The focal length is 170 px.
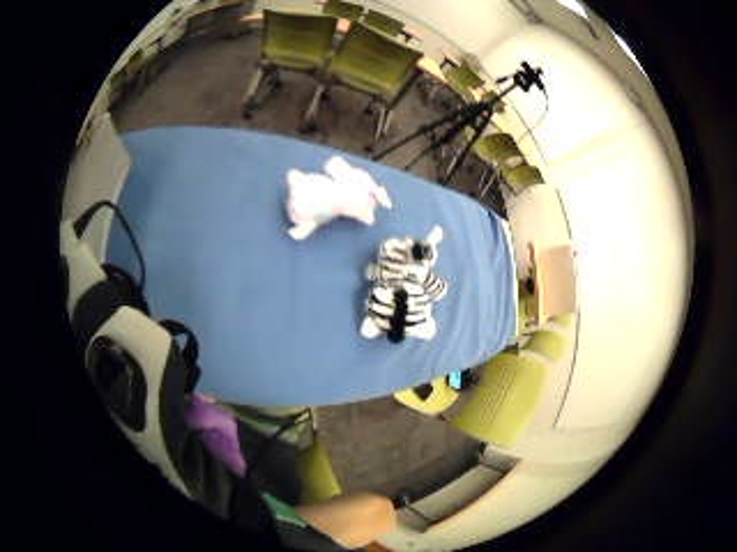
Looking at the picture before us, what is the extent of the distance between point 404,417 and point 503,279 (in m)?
1.291

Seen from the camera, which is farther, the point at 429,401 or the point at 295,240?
the point at 429,401

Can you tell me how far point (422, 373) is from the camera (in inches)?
12.66

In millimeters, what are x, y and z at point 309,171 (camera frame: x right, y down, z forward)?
(-115, -169, 275)

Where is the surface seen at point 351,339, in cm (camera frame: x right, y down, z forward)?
(-3.8, 12.2, 27.3)

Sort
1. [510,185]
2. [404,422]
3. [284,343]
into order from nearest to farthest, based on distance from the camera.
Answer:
[284,343], [404,422], [510,185]

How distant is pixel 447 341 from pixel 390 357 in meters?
0.156

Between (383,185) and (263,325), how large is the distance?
34.0 centimetres

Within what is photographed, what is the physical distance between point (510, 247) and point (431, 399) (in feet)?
2.635

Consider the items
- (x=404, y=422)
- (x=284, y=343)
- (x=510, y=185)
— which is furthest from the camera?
(x=510, y=185)

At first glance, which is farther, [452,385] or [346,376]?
[452,385]

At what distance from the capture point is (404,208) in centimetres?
36.4

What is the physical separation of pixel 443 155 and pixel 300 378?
211.2 cm

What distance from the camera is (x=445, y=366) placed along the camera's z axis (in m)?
0.351

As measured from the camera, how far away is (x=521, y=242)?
210.7cm

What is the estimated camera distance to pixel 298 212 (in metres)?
0.210

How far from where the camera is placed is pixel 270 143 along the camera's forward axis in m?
0.246

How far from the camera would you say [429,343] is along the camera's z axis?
1.113 ft

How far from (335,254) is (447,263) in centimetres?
26.8

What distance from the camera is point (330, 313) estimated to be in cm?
26.5

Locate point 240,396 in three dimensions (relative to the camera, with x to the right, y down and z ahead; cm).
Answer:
(-20.3, 20.0, 17.5)

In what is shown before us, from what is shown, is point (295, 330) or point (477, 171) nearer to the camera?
point (295, 330)

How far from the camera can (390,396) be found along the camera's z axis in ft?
3.447
